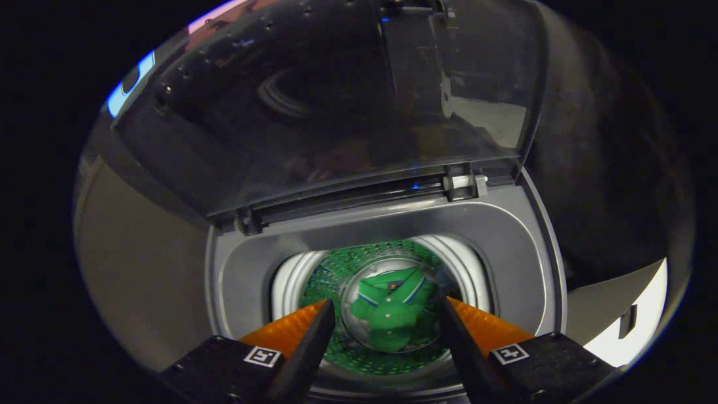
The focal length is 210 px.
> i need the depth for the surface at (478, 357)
5.6 centimetres.
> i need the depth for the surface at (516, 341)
5.8 centimetres.
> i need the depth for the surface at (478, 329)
8.2 centimetres.
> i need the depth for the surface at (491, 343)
6.5 centimetres.
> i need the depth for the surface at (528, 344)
4.7 centimetres.
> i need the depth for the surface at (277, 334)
9.0 centimetres.
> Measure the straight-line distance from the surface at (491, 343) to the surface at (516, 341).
That's roughly 1.5 centimetres.
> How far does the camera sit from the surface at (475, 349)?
6.3 centimetres.
